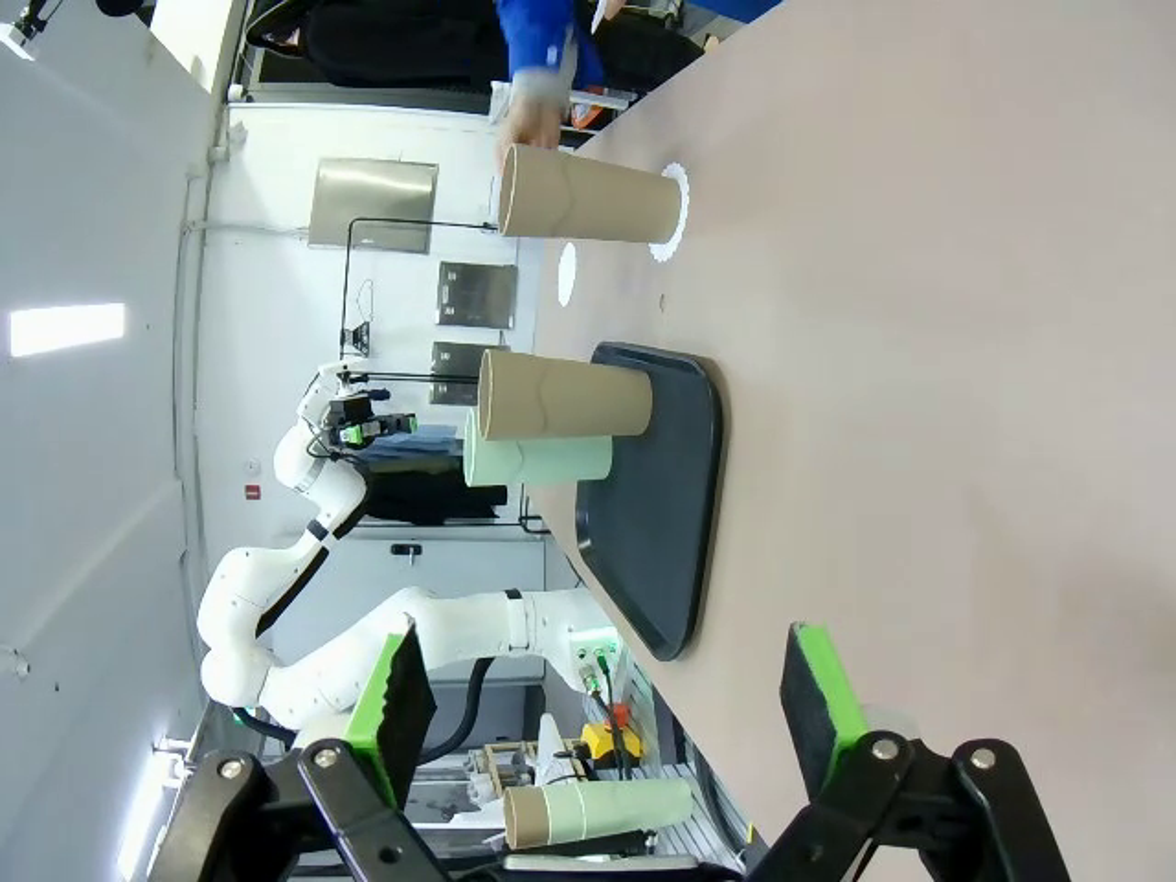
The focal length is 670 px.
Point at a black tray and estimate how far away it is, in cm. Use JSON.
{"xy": [644, 519], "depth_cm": 63.6}
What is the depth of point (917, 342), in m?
0.301
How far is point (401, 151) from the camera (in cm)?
383.3
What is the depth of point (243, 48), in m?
3.298
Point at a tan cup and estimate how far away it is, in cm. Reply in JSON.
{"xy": [533, 395], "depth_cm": 58.8}
